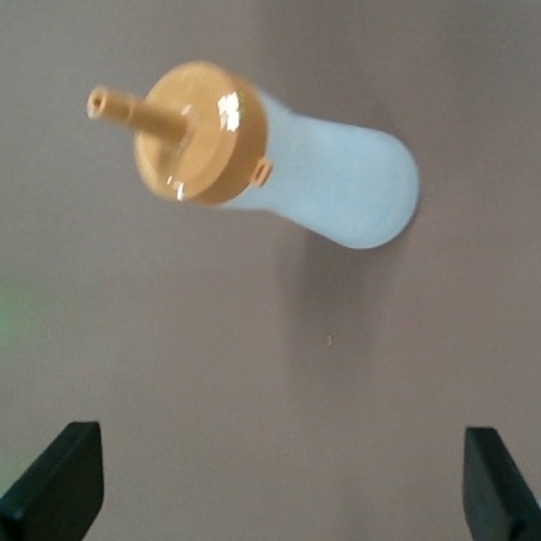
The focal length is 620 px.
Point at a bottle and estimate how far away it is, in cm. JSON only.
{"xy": [220, 143], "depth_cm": 21.8}
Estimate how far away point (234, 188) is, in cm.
22.4
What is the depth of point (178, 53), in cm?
45.9
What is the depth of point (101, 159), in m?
0.49
